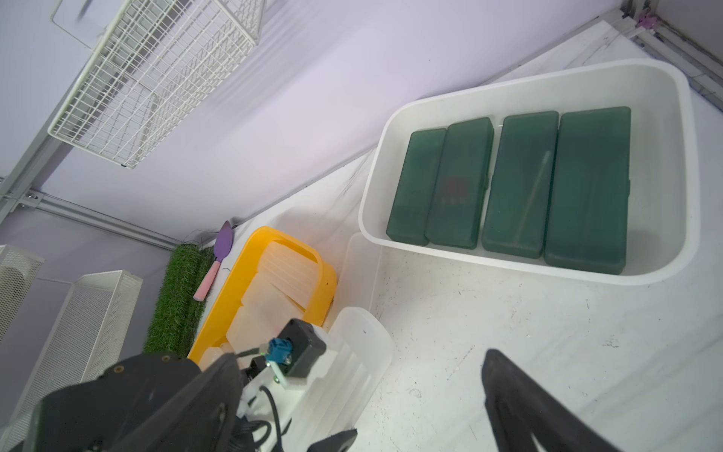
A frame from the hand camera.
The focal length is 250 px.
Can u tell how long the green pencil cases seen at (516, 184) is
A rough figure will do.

196 mm

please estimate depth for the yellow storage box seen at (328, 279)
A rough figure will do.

441 mm

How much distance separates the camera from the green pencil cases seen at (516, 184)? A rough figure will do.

342 mm

